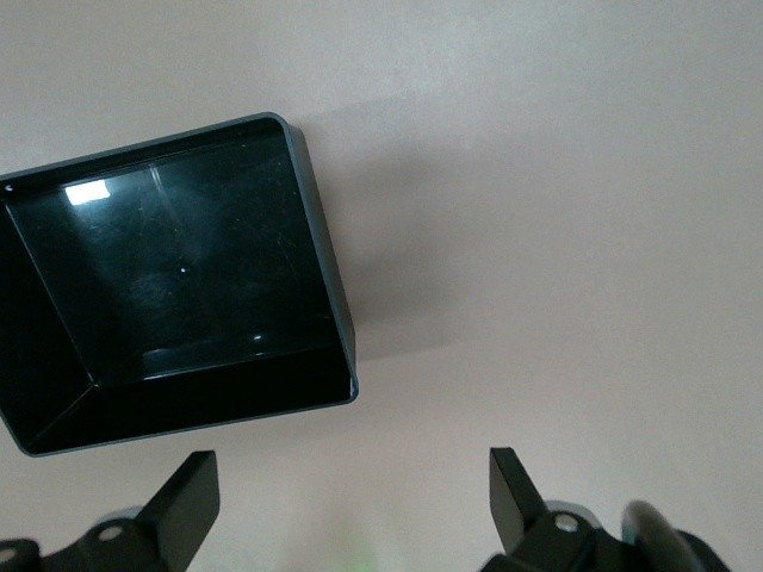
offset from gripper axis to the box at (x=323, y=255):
1.4 inches left, then 2.4 inches up
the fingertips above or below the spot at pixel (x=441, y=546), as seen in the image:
above
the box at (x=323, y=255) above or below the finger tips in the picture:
above
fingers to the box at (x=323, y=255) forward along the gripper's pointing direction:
8.2 inches
